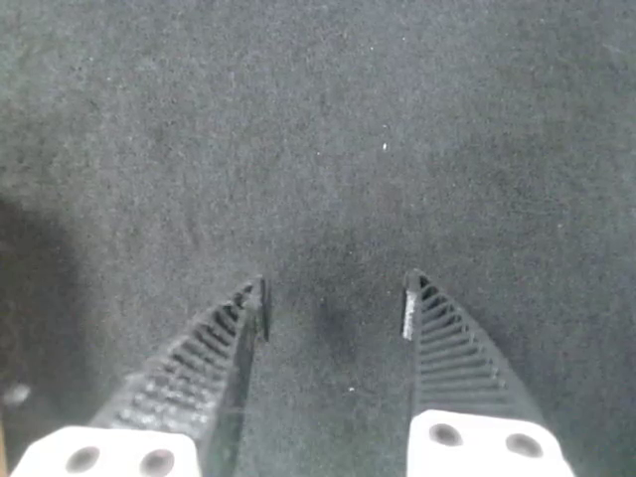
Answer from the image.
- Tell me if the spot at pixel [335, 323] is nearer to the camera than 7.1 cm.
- no
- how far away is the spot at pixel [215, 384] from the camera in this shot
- 8.9 cm
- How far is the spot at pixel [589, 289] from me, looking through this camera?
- 14.2 cm
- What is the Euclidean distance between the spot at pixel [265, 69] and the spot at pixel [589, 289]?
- 12.5 cm
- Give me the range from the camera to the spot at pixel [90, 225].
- 14.7 cm
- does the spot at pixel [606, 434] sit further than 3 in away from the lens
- yes
